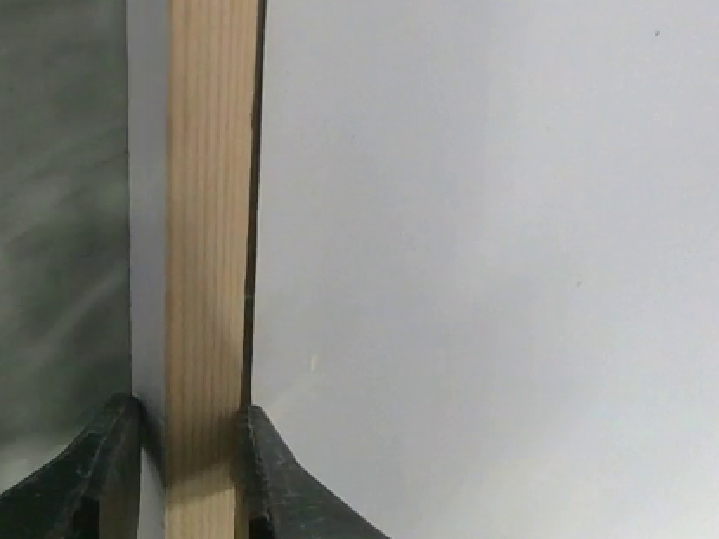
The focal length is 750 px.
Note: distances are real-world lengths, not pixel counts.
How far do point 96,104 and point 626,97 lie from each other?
13.0 cm

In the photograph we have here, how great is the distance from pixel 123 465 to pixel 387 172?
89mm

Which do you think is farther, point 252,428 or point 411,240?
point 411,240

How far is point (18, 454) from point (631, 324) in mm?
168

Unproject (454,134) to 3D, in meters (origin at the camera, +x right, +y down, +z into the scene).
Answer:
(0.020, -0.029, 0.171)

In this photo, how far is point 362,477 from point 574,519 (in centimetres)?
8.8

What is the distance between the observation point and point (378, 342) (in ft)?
0.585

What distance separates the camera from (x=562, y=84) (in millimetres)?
183

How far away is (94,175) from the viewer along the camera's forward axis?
0.417ft

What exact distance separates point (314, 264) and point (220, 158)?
0.037 m

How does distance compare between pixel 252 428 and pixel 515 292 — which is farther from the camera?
pixel 515 292

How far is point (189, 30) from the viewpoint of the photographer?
122 millimetres

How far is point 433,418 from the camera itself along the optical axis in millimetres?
197

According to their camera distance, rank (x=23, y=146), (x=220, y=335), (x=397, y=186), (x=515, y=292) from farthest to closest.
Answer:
(x=515, y=292) → (x=397, y=186) → (x=220, y=335) → (x=23, y=146)

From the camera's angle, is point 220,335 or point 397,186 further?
point 397,186

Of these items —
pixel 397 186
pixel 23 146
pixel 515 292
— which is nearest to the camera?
pixel 23 146

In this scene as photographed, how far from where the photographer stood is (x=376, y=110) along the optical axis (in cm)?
15.8

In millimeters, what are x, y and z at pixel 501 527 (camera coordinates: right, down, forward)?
(41, 76, 225)

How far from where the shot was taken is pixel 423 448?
0.651ft

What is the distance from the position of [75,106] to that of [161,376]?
51mm

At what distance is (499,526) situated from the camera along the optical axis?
22.5 cm

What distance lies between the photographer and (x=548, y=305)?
0.205 metres

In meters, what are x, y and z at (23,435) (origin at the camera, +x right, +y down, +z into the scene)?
(-0.065, 0.032, 0.135)
